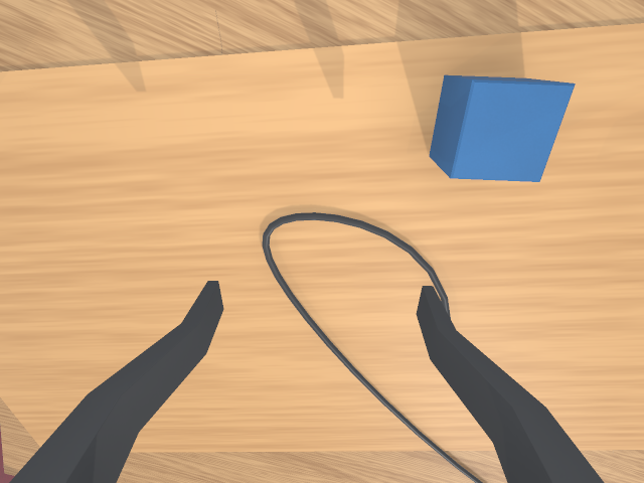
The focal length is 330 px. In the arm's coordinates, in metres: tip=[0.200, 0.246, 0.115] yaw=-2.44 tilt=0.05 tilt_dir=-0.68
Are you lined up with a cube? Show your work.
Cube: pixel (497, 127)
Where the gripper would land: (323, 232)
Offset right in the picture: about 0.066 m
Offset up in the picture: about 0.066 m
Picture right, in the arm's axes = (cos(yaw), sin(yaw)) = (cos(-2.44), sin(-2.44)) = (-0.764, -0.645)
Picture up, in the arm's axes = (-sin(yaw), cos(yaw)) = (0.645, -0.764)
Move = offset right * picture right + offset up * picture up = 0.066 * (-0.764, -0.645) + 0.066 * (0.645, -0.764) = (-0.008, -0.093) m
Target = tip + move = (0.200, 0.246) + (-0.008, -0.093) = (0.192, 0.153) m
Length of the move = sqrt((-0.008)^2 + (-0.093)^2) = 0.093 m
Lined up (within 0.02 m)? 0.093 >= 0.02, so no
